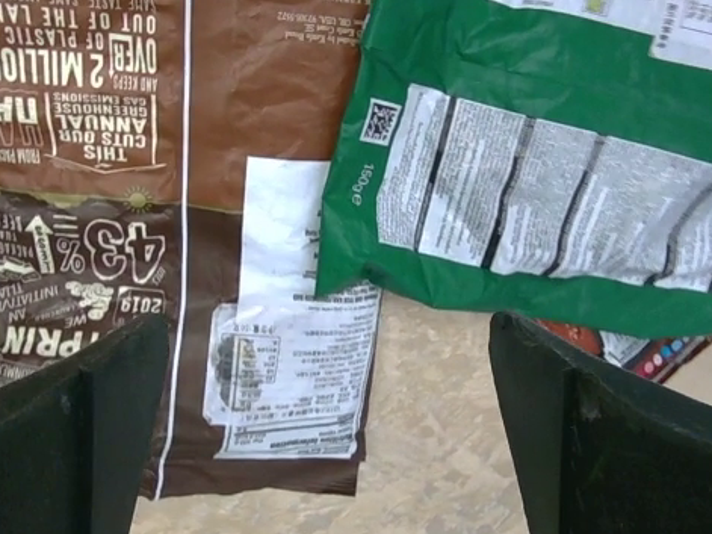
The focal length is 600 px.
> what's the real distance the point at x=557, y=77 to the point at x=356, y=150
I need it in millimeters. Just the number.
77
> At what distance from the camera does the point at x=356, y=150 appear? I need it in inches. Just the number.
8.2
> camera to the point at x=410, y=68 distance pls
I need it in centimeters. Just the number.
20.6
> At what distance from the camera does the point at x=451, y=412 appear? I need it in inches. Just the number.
11.6
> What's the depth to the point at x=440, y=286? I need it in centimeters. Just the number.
23.5
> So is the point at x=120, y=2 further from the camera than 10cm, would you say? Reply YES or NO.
YES.
